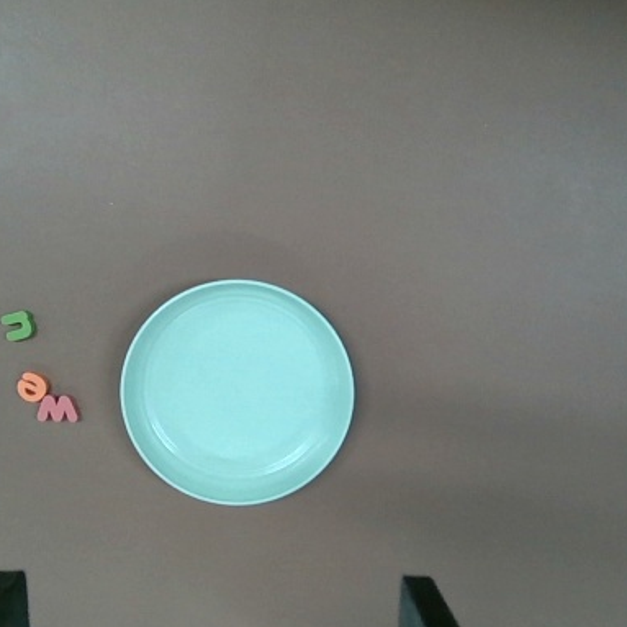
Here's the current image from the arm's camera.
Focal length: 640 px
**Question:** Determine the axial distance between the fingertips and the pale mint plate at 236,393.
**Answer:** 15.7 inches

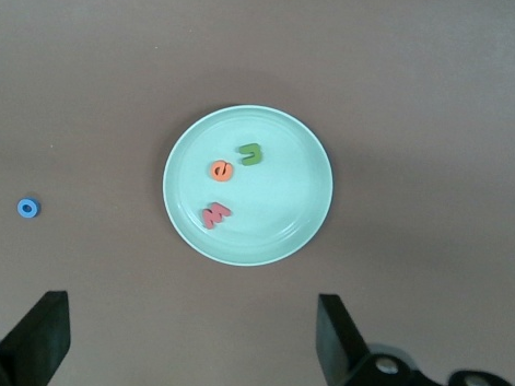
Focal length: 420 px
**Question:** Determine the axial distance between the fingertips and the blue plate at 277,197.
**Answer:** 13.9 inches

